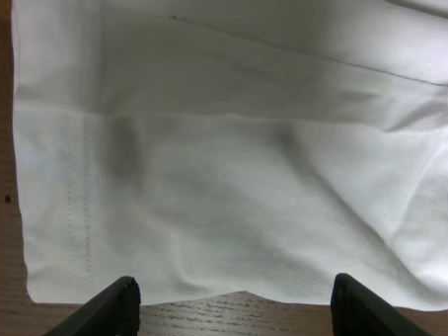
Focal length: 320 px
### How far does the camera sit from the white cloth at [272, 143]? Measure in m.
0.134

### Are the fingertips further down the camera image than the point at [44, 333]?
no

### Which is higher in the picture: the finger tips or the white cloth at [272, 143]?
the white cloth at [272, 143]

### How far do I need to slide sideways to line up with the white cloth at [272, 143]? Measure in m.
right 0.019

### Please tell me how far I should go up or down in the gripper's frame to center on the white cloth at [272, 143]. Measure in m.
up 0.026

